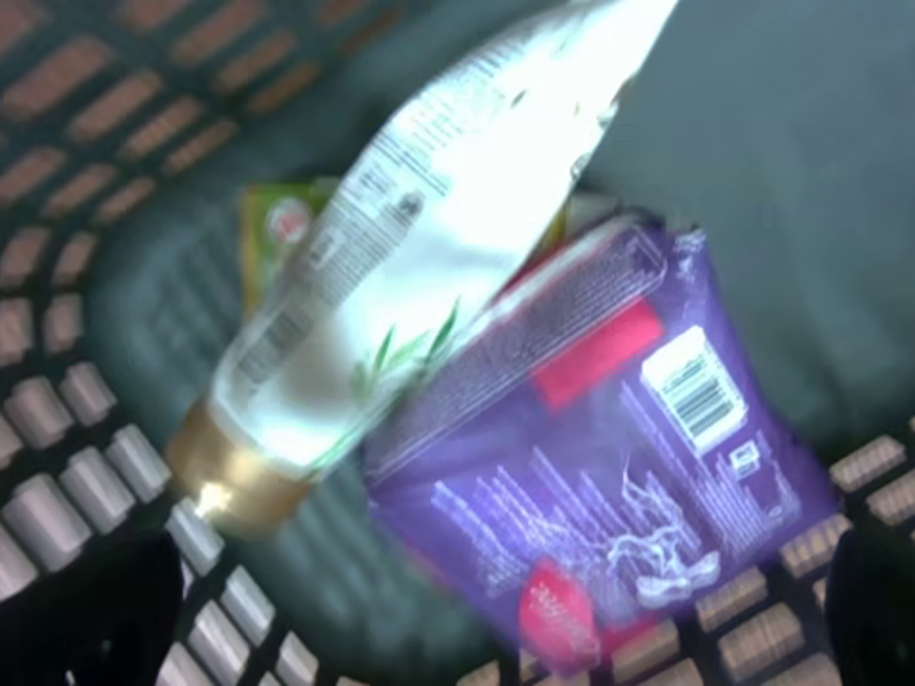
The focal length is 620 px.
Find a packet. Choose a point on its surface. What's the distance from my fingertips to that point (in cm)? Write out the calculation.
Where the fingertips would meet: at (488, 565), depth ≈ 9.5 cm
Packet: at (591, 477), depth ≈ 18.3 cm
Ahead = object depth - fingertip depth = 18.3 - 9.5 = 8.8 cm
Right of the fingertips ≈ 3.0 cm
Down from the fingertips ≈ 0.5 cm
Distance = sqrt(ahead^2 + right^2 + down^2) = sqrt(8.8^2 + 3.0^2 + 0.5^2) = 9.3 cm
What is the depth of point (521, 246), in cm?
18.7
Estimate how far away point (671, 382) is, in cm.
17.4
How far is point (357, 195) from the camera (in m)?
0.196
